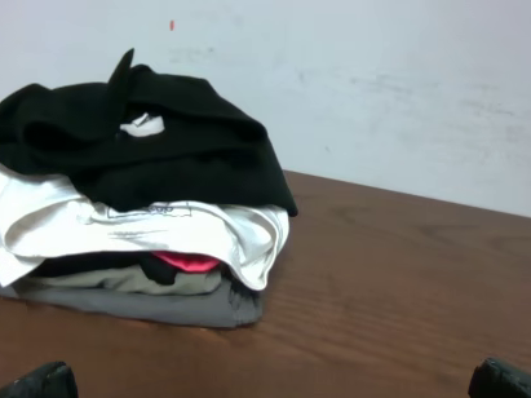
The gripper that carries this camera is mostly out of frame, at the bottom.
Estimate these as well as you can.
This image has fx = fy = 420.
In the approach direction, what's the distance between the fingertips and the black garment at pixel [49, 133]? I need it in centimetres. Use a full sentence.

Projected onto the approach axis, the distance from the fingertips to the black garment at pixel [49, 133] comes to 19.0 centimetres.

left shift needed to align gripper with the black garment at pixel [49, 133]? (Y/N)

Y

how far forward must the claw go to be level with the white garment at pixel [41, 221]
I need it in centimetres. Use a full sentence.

The forward offset of the white garment at pixel [41, 221] from the gripper's fingertips along the gripper's pointing direction is 17.7 centimetres.

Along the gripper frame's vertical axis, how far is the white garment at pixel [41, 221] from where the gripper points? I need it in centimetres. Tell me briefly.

Move the gripper 4.1 centimetres down.

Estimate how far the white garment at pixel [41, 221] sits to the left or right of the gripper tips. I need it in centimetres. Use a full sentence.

The side-to-side move that centers the gripper on the white garment at pixel [41, 221] is 15.2 centimetres to the left.

